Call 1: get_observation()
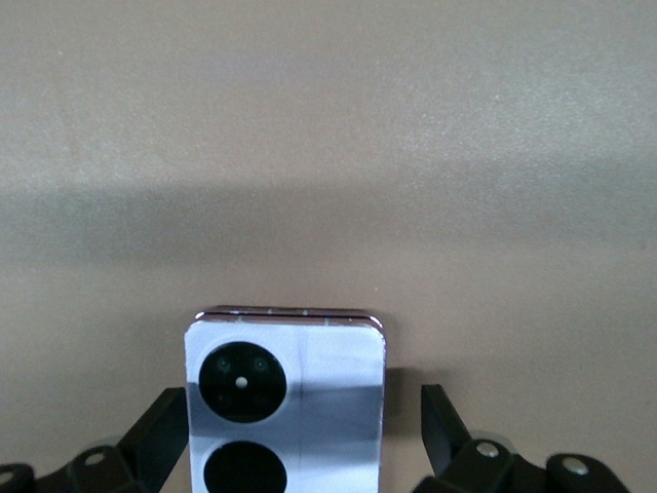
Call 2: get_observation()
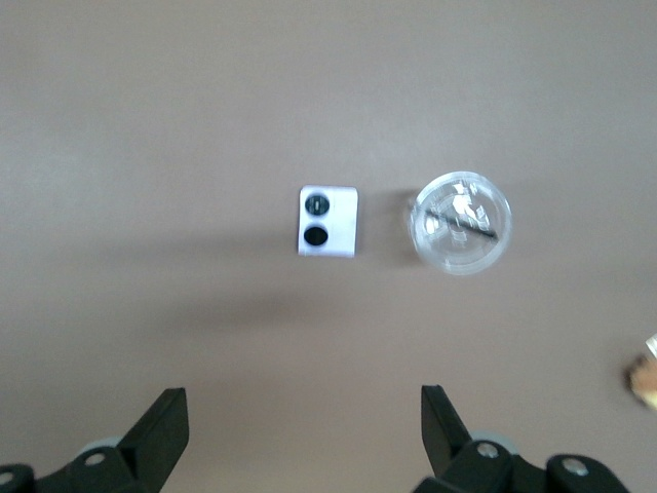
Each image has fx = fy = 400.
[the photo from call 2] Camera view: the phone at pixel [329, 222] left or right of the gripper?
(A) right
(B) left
(A) right
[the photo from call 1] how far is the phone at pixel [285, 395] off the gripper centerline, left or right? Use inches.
Left: 0.2 inches.
